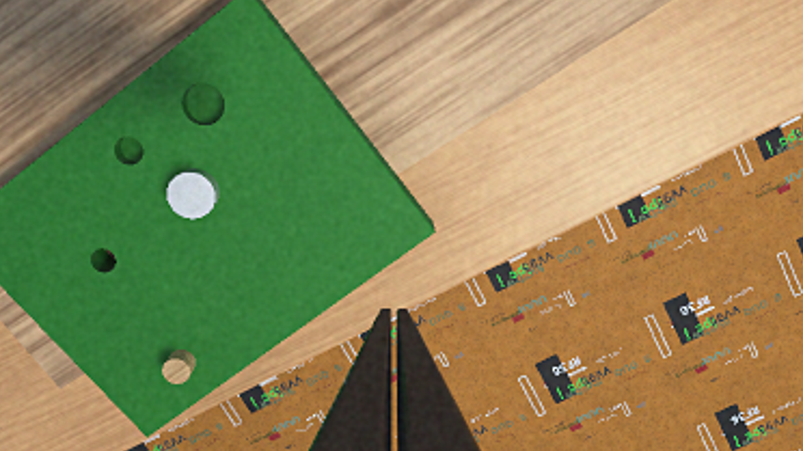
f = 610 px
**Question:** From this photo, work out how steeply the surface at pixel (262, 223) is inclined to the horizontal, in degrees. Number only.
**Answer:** 0

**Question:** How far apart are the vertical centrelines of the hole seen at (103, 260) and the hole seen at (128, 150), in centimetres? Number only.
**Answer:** 5.5

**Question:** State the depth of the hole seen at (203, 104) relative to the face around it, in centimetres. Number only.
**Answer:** 0.7

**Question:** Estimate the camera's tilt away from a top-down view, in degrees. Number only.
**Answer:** 18

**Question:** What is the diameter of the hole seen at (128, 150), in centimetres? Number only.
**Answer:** 1.3

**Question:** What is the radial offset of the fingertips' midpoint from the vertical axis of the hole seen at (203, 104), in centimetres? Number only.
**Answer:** 8.8

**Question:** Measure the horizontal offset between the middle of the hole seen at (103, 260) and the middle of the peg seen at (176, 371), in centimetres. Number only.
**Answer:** 6.3

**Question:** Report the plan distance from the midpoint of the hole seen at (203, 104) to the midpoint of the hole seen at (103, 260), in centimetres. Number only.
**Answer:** 9.0

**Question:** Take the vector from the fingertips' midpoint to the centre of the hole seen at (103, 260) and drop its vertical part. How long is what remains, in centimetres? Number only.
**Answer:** 14.1

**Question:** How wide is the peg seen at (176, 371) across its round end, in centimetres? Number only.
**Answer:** 1.3

